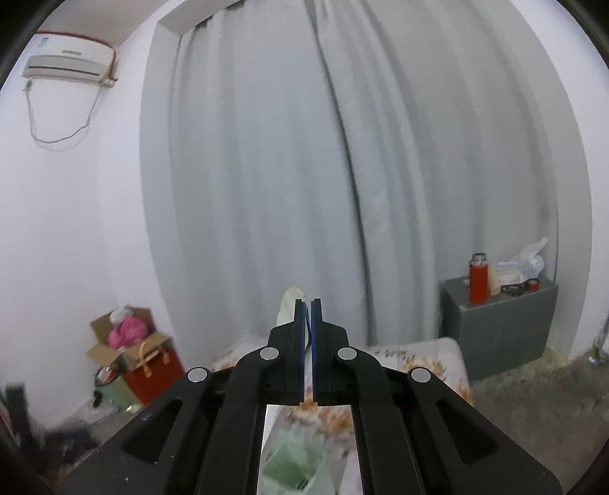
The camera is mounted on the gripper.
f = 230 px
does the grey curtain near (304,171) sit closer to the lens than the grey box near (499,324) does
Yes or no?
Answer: no
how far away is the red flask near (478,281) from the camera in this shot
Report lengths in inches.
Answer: 26.4
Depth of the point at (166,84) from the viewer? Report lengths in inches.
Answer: 38.5
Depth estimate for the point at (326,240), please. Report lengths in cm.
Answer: 96.7
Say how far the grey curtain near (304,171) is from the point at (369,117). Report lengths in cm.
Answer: 35.2
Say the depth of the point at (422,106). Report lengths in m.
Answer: 0.818
